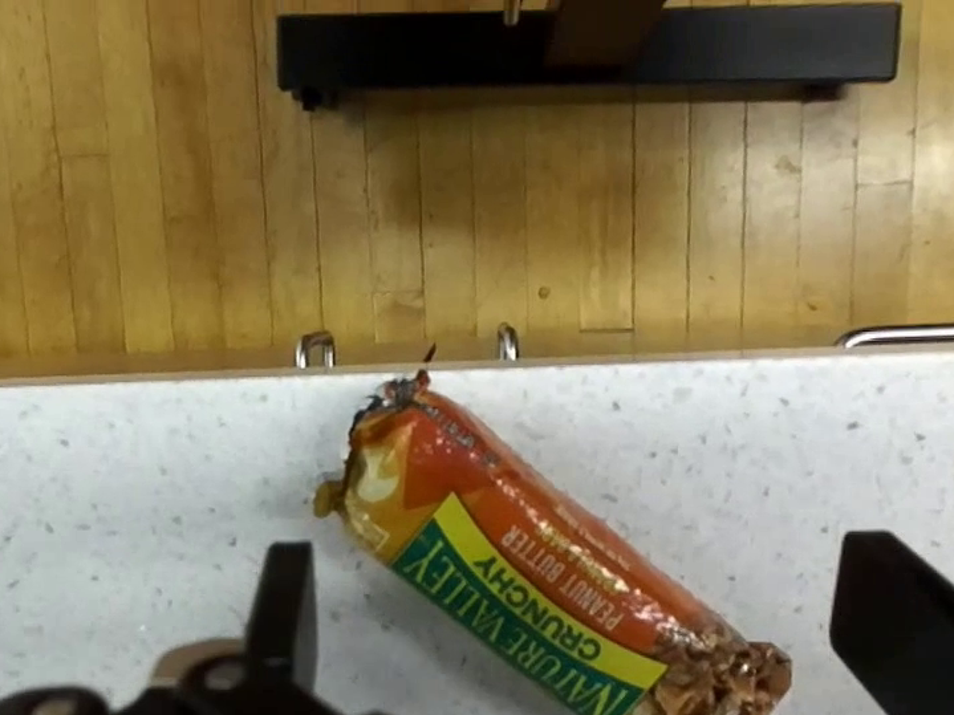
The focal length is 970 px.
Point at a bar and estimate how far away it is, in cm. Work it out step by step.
Location: (519, 585)
Edges: (494, 651), (598, 519)
Size in the image = √((598 − 494)² + (651 − 519)²) = 168 px
True size ≈ 4.1 cm
Distance from the camera = focal length × true size / size in the image = 970 × 4.1 / 168 = 23.7 cm
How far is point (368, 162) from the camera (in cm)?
102.3
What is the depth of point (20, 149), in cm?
105.9
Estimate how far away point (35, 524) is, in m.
0.268
